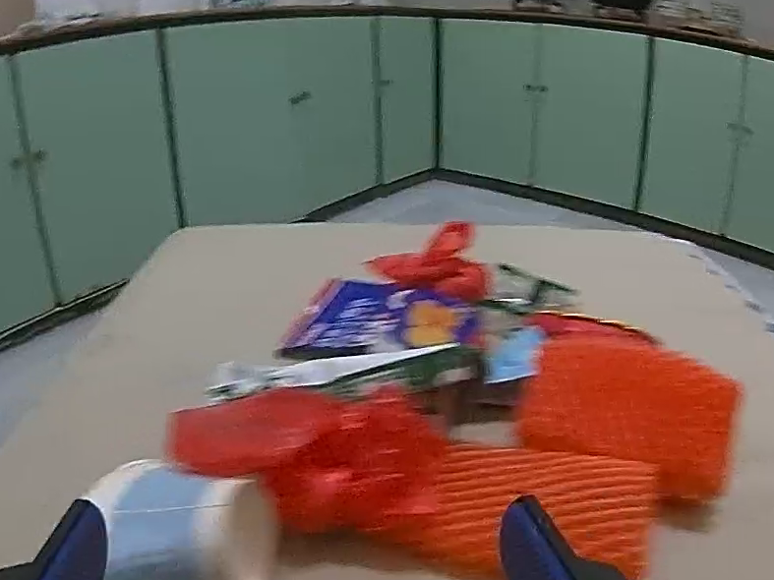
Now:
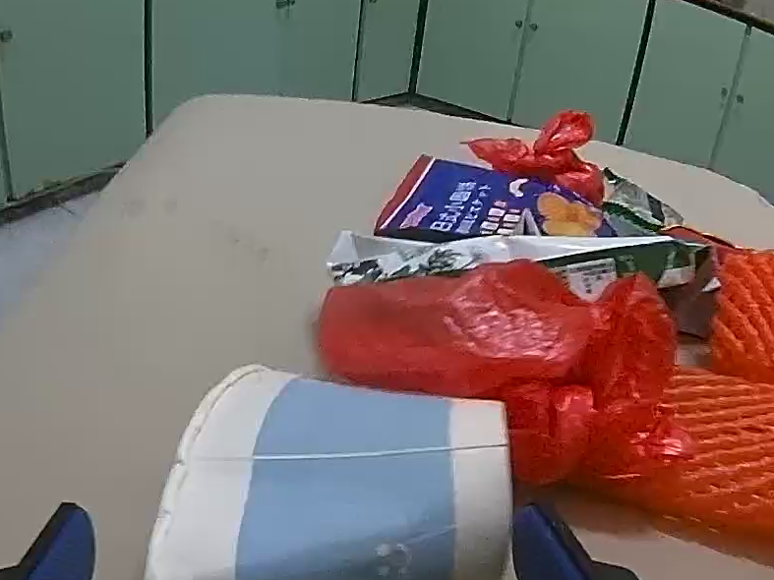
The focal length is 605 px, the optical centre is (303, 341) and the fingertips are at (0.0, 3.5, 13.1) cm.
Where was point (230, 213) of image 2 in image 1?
[171, 349]
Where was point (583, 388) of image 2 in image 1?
[345, 468]
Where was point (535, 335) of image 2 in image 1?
[292, 436]
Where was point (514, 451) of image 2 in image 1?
[282, 511]
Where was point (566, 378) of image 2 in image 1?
[329, 462]
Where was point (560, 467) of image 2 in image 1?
[317, 522]
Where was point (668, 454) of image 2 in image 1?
[416, 513]
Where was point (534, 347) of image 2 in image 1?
[290, 444]
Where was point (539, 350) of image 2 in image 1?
[293, 445]
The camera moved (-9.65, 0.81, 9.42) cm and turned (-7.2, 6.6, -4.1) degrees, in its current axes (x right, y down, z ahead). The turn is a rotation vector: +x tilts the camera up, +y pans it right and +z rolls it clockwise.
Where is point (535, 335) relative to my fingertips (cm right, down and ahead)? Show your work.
In image 1: (292, 436)
Lens distortion: small
With the camera's turn undone = (292, 436) rotated by (7.2, -6.6, 4.1) degrees = (218, 356)
Disparity in x = 218 - 535 = -317 px
Pixels from centre = 218 - 303 = -85 px
Depth = (focal length * move right - pixels from centre * move ahead) / disparity = (605 * (-9.65) - (-85) * 9.42) / (-317) = (-5838.25 - (-800.7)) / (-317) = -5037.55 / (-317) = 15.9 cm
Right of the camera ~ 6.4 cm
Down from the camera ~ -0.2 cm
From the fingertips = (right, down, depth) - fingertips = (6.4, -0.2, 15.9) - (0.0, 3.5, 13.1) = (6.4, -3.7, 2.8) cm
Between the fingers? no
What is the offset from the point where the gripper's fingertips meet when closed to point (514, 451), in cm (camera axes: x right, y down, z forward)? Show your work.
In image 1: (282, 511)
Lens distortion: small
With the camera's turn undone = (282, 511) rotated by (7.2, -6.6, 4.1) degrees = (204, 428)
Disparity in x = 204 - 514 = -310 px
Pixels from centre = 204 - 303 = -99 px
Depth = (focal length * move right - pixels from centre * move ahead) / disparity = (605 * (-9.65) - (-99) * 9.42) / (-310) = (-5838.25 - (-932.58)) / (-310) = -4905.67 / (-310) = 15.8 cm
Right of the camera ~ 5.8 cm
Down from the camera ~ 3.0 cm
From the fingertips = (right, down, depth) - fingertips = (5.8, 3.0, 15.8) - (0.0, 3.5, 13.1) = (5.8, -0.5, 2.7) cm
Between the fingers? no
